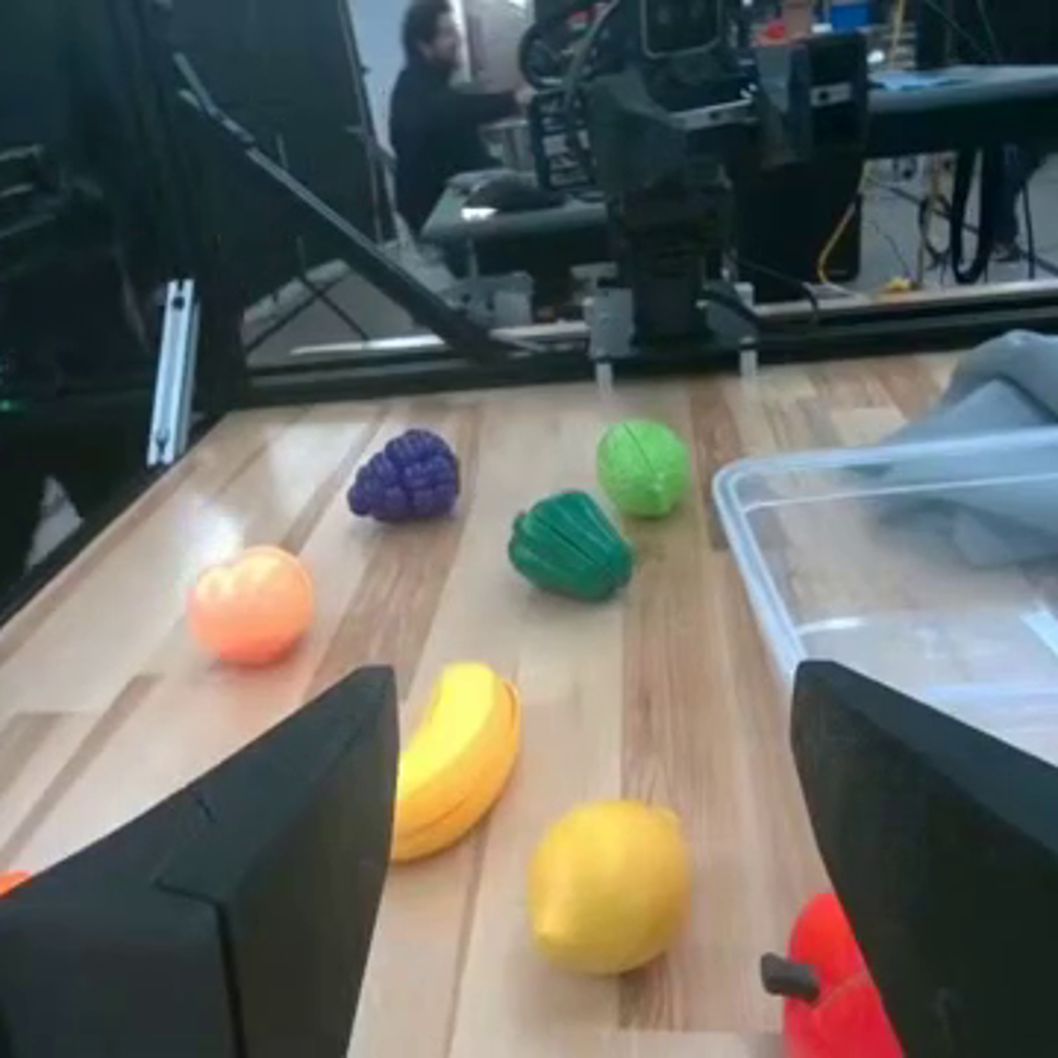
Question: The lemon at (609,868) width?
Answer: 0.043 m

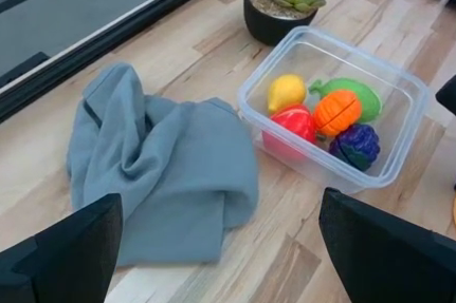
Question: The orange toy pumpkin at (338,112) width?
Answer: 0.052 m

